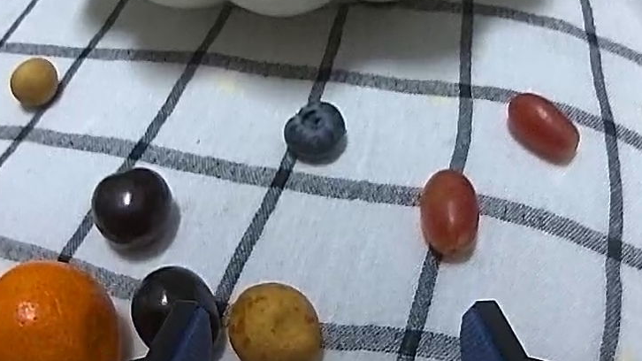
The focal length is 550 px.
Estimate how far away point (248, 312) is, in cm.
14.5
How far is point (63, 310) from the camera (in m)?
0.128
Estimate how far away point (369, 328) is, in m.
0.160
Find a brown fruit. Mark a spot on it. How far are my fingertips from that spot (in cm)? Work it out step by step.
Where the fingertips would meet: pixel (341, 315), depth ≈ 12.9 cm
Brown fruit: pixel (274, 332), depth ≈ 14.1 cm
Forward = object depth − fingertip depth = 14.1 − 12.9 = 1.2 cm
Right of the fingertips ≈ -1.8 cm
Down from the fingertips ≈ 0.8 cm
Total distance = √(forward² + right² + down²) = √(1.2² + (-1.8)² + 0.8²) = 2.3 cm
